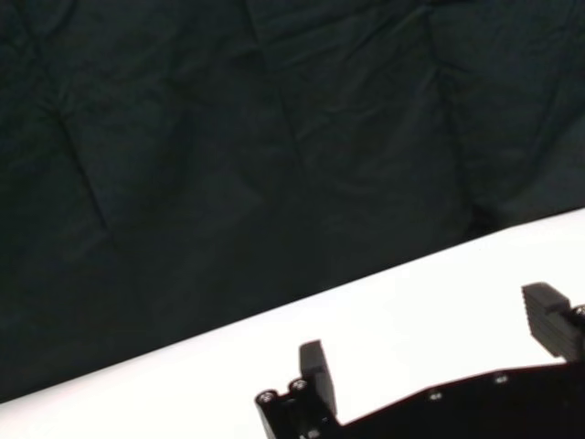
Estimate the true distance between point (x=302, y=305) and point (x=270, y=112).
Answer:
I'd say 0.205 meters.
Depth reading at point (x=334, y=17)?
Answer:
Somewhere near 0.523 meters.
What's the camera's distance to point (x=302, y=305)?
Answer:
Approximately 0.591 meters.
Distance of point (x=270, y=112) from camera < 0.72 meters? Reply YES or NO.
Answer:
YES
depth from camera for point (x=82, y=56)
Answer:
Close to 0.501 meters.
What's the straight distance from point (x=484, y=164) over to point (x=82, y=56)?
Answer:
About 0.418 meters, straight-line.
